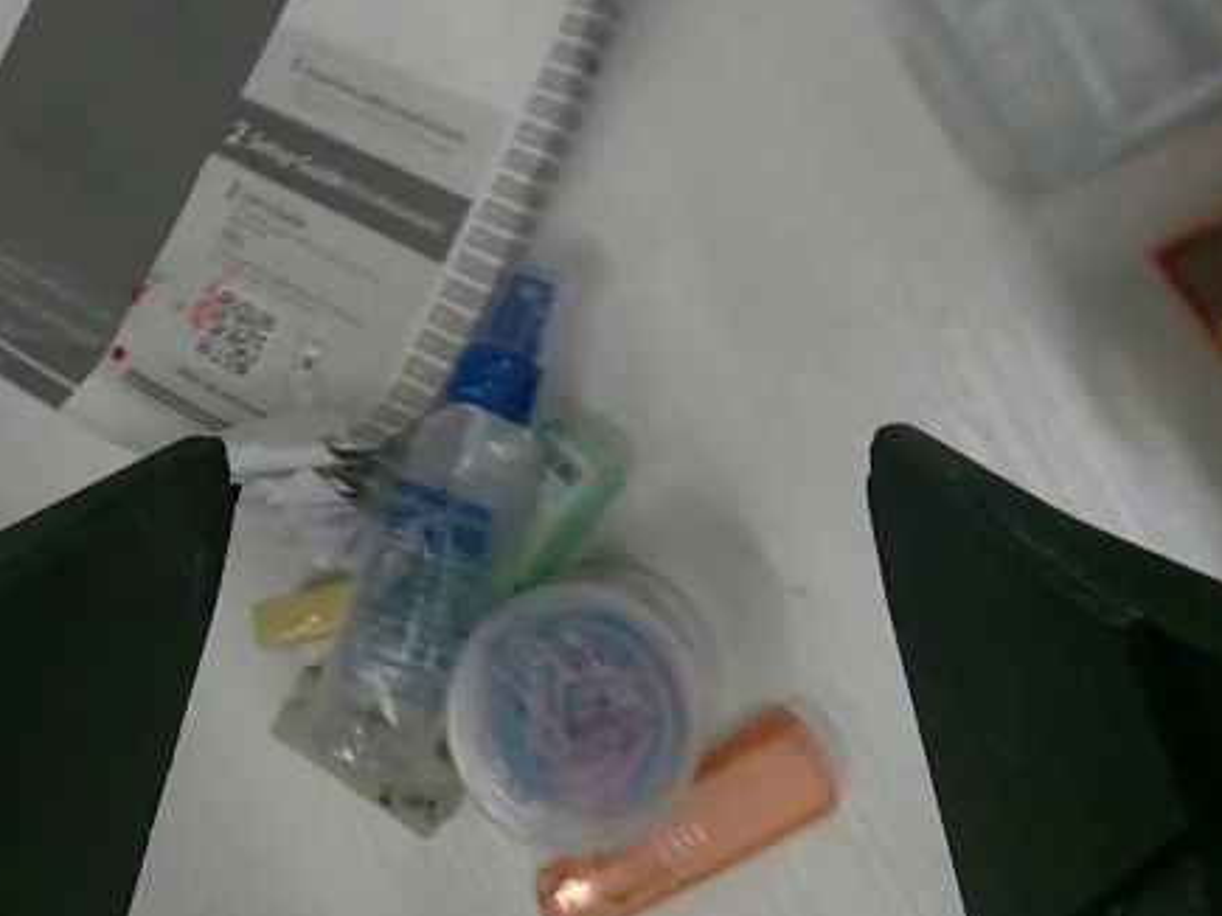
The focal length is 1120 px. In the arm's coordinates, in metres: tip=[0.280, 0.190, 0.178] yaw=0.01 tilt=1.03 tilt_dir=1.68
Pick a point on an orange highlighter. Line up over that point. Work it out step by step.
Orange highlighter: pixel (765, 782)
Spot straight below the gripper: (664, 470)
Error right in the picture ≈ 0.025 m
Error up in the picture ≈ -0.078 m
Picture right, in the arm's axes = (cos(yaw), sin(yaw)) = (cos(0.01), sin(0.01)) = (1.000, 0.010)
Picture up, in the arm's axes = (-sin(yaw), cos(yaw)) = (-0.010, 1.000)
Move = error right * picture right + error up * picture up = 0.025 * (1.000, 0.010) + (-0.078) * (-0.010, 1.000) = (0.026, -0.078) m
New position = tip + move = (0.280, 0.190) + (0.026, -0.078) = (0.306, 0.112) m
Distance to move = sqrt(0.026^2 + (-0.078)^2) = 0.082 m
Lined up before the move (within 0.02 m)? 0.082 >= 0.02, so no
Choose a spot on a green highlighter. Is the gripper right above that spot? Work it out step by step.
Green highlighter: pixel (585, 476)
Spot straight below the gripper: (664, 470)
Error right in the picture ≈ -0.020 m
Error up in the picture ≈ -0.002 m
Picture right, in the arm's axes = (cos(yaw), sin(yaw)) = (cos(0.01), sin(0.01)) = (1.000, 0.010)
Picture up, in the arm's axes = (-sin(yaw), cos(yaw)) = (-0.010, 1.000)
Move = error right * picture right + error up * picture up = -0.020 * (1.000, 0.010) + (-0.002) * (-0.010, 1.000) = (-0.020, -0.002) m
New position = tip + move = (0.280, 0.190) + (-0.020, -0.002) = (0.260, 0.188) m
Distance to move = sqrt((-0.020)^2 + (-0.002)^2) = 0.02010 m
Lined up (within 0.02 m)? 0.02010 >= 0.02, so no
